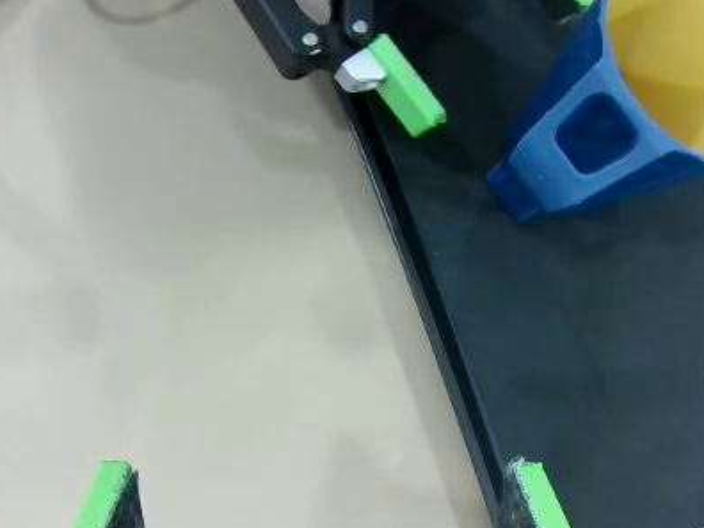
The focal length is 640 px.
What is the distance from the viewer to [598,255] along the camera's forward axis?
0.294m

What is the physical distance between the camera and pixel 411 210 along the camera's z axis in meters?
0.286

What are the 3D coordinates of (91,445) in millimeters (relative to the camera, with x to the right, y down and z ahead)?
(-115, 79, 259)

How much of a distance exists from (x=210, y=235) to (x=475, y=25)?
0.166m

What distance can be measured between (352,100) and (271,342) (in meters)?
0.114

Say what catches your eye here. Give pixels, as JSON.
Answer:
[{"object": "mug", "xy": [639, 95]}]

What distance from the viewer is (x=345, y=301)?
28.1 centimetres

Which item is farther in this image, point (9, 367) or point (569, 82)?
point (9, 367)

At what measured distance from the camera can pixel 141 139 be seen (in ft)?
0.919

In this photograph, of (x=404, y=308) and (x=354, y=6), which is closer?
(x=354, y=6)

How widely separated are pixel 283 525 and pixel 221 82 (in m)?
0.204

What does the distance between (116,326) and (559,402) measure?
0.203 m

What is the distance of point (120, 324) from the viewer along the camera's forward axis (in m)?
0.268

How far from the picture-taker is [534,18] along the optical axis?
0.309 m

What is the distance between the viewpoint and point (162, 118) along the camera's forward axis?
0.928ft

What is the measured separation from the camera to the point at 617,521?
0.277 metres

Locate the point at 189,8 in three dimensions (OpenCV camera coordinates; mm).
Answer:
(-79, -127, 292)
